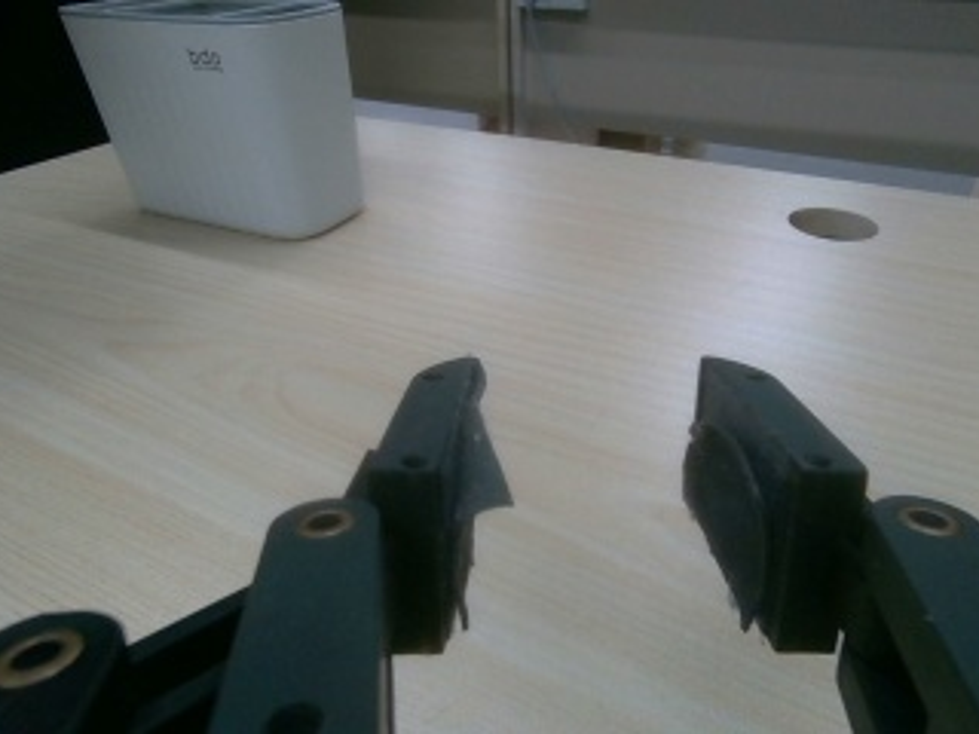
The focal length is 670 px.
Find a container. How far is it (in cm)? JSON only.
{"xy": [218, 114], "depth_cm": 33.3}
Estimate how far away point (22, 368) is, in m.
0.269
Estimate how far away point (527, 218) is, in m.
0.394
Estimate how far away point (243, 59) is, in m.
0.312
